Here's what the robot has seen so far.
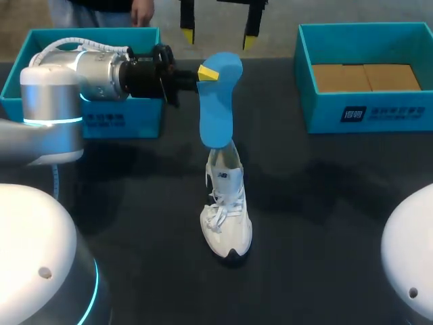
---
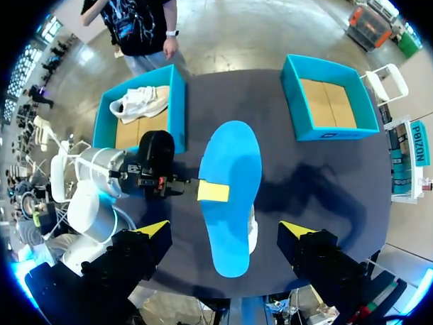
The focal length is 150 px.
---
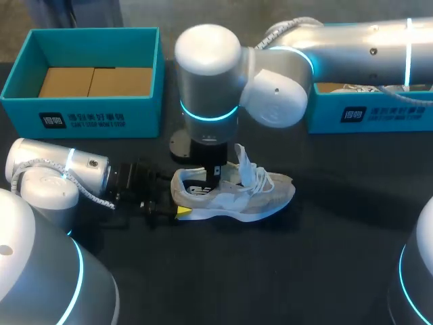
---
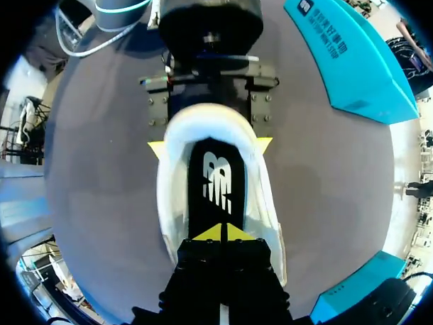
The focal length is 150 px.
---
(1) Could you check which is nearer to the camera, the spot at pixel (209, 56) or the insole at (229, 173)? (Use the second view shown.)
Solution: The insole at (229, 173) sits closer.
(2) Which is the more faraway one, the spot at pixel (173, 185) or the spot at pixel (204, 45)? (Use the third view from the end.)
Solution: The spot at pixel (204, 45).
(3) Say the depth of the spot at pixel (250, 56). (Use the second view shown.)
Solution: Looks like 140.8 cm.
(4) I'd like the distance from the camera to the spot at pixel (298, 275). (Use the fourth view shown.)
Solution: It's 17.8 cm away.
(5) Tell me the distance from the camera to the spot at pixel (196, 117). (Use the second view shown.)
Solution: About 54.5 cm.
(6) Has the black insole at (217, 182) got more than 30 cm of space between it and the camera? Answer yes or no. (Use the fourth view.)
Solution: no
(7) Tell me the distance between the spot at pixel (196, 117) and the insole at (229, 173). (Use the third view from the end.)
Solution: approx 39.8 cm
